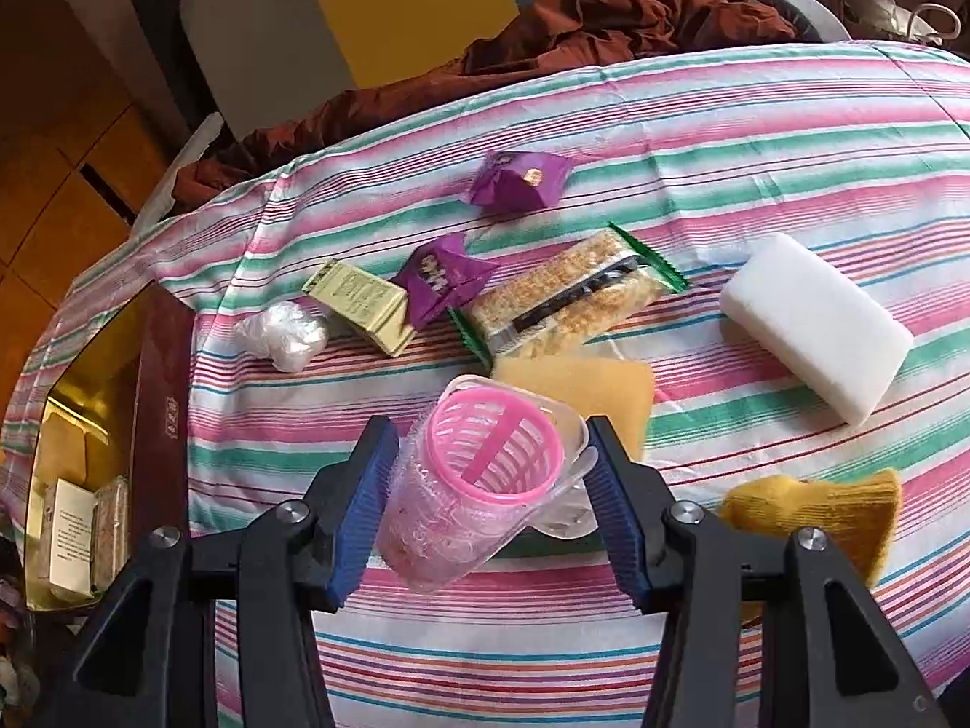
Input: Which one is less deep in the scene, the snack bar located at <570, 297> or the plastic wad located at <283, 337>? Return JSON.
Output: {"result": "snack bar"}
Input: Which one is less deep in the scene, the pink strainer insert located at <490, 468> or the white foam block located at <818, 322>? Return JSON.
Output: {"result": "pink strainer insert"}
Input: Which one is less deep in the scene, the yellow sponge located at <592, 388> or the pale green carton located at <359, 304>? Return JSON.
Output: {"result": "yellow sponge"}
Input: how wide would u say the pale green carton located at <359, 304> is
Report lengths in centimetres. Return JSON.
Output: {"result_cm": 3.2}
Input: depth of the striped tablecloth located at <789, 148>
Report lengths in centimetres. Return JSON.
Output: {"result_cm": 25.2}
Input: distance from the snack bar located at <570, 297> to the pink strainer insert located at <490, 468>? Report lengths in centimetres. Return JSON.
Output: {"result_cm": 11.9}
